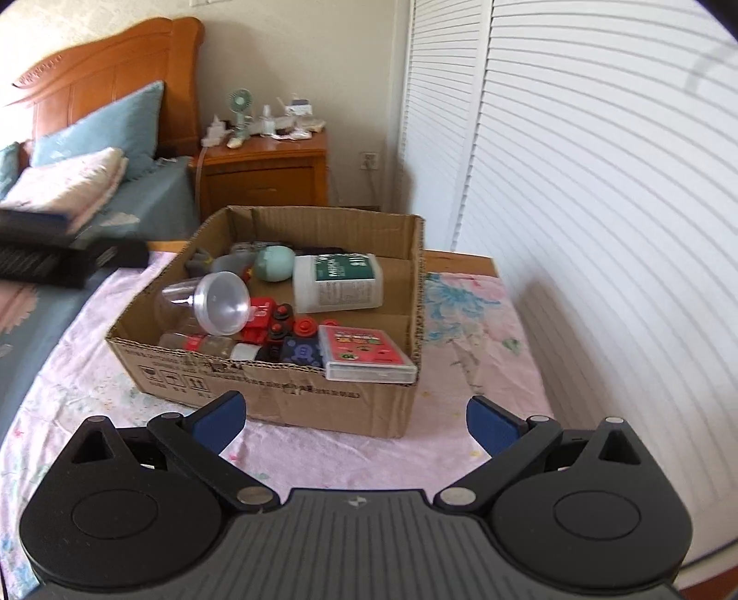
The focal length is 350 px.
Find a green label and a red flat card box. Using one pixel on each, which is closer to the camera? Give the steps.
Green label: at (347, 267), depth ~ 32.4 cm
Red flat card box: at (367, 358), depth ~ 21.2 cm
Depths: 21.2 < 32.4
Closer: red flat card box
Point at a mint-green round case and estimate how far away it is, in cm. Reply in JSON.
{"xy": [276, 263], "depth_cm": 37.6}
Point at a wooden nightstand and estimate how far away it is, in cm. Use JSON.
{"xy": [268, 178], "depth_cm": 107.2}
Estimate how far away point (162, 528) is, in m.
0.042
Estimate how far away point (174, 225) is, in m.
0.942
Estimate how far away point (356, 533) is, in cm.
4.7
